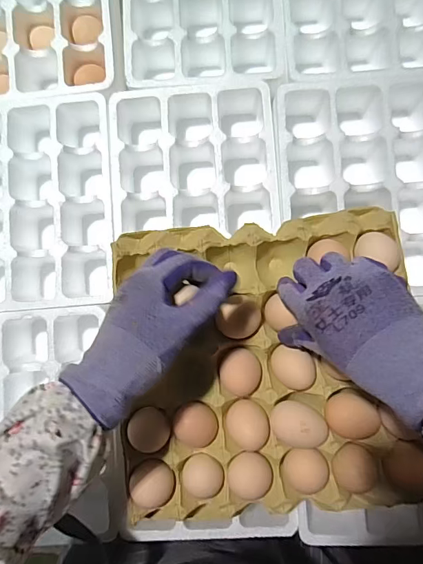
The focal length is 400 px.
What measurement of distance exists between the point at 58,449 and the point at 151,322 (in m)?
0.099

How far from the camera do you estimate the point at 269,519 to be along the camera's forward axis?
0.434 metres

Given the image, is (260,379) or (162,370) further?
(260,379)

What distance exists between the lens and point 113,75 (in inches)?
17.66

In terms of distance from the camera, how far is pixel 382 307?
0.287m

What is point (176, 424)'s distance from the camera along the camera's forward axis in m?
0.389

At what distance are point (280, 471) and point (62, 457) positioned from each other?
220 mm

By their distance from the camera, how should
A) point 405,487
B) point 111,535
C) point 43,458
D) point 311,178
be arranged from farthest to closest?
point 311,178 > point 111,535 > point 405,487 > point 43,458

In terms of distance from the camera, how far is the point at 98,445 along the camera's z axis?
0.911 feet

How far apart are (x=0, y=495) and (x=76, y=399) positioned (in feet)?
0.229

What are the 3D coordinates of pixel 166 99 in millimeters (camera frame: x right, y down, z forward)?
(-51, -209, 439)

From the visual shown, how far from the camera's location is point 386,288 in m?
0.292

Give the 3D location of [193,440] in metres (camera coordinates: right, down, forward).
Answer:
(-0.017, 0.149, 0.391)

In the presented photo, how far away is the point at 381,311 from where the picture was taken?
28.6cm

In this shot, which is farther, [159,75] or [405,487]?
[159,75]

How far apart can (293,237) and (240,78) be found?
200 mm

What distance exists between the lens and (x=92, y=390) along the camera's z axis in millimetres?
271

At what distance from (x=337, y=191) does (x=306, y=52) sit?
19.6 centimetres

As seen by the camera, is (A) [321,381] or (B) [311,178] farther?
(B) [311,178]

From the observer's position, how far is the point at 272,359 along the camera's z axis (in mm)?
400

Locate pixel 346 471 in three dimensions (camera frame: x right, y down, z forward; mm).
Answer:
(126, 175, 388)

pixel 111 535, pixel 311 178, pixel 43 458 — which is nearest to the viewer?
pixel 43 458

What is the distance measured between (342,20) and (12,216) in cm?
44.1
